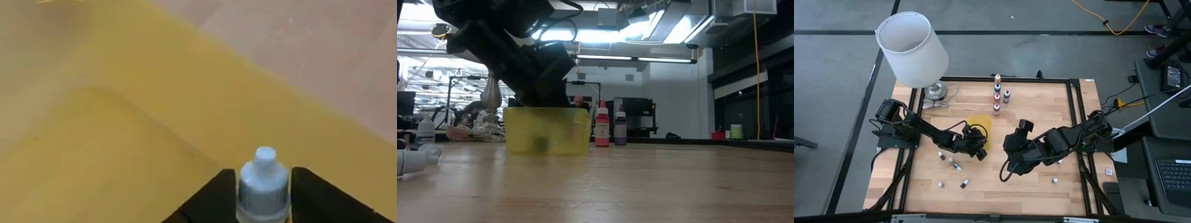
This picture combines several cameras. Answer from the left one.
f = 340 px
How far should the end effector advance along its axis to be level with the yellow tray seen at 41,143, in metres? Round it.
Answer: About 0.05 m, forward only.
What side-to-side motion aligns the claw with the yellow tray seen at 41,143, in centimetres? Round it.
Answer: About 9 cm to the left.
